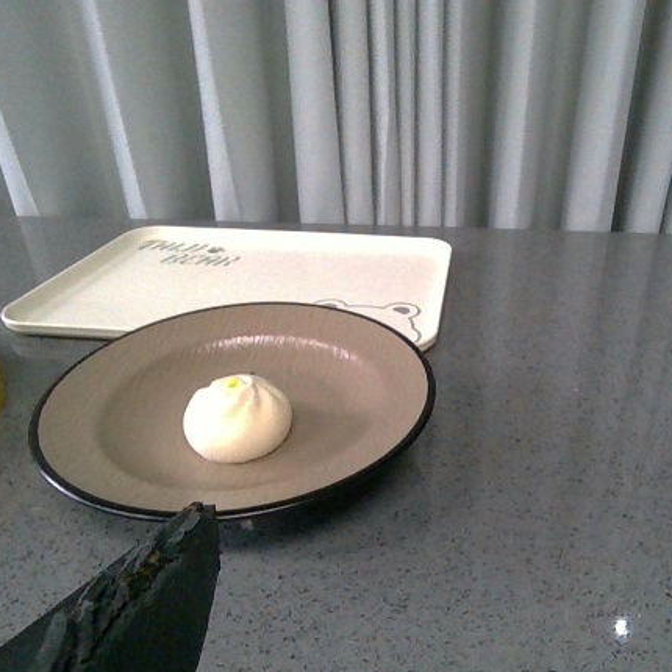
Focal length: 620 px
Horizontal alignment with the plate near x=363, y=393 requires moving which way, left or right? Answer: left
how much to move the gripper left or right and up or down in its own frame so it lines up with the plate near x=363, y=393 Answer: left 37mm, down 132mm
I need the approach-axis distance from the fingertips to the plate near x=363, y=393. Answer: ~259mm
